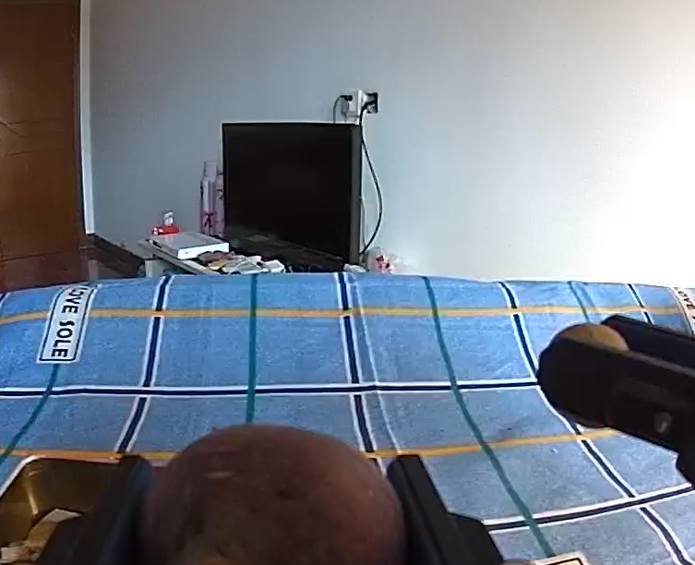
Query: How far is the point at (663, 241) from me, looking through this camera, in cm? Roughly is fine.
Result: 118 cm or so.
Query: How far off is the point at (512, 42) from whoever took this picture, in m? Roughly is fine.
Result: 1.39 m, roughly.
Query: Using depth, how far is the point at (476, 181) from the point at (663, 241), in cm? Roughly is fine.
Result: About 57 cm.
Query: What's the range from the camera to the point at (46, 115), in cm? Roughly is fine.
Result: I'd estimate 379 cm.
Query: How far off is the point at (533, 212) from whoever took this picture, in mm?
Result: Roughly 1447 mm.
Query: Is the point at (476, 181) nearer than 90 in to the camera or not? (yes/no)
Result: yes
